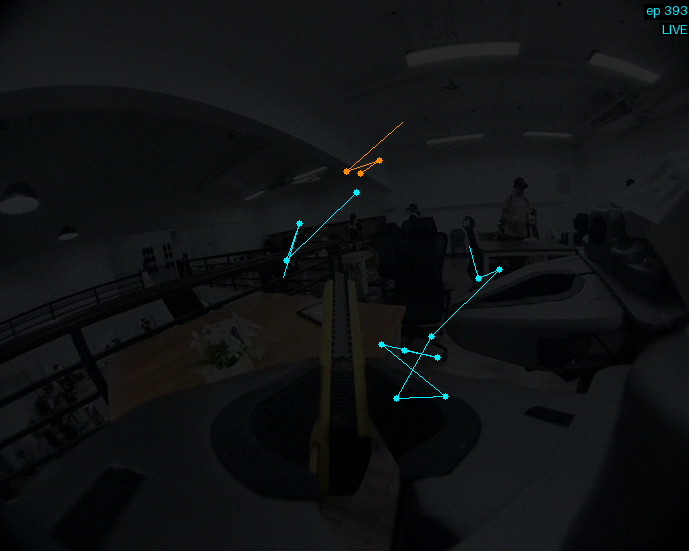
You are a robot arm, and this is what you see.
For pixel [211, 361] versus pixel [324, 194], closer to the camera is pixel [211, 361].
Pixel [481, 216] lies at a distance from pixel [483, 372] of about 4.55 m.
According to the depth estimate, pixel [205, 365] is 0.36 m from the camera.
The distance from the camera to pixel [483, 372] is 1.18 m.
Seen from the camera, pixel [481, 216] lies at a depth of 4.21 m.
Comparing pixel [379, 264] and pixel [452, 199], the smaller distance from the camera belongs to pixel [379, 264].
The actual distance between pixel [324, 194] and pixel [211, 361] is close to 5.93 m.
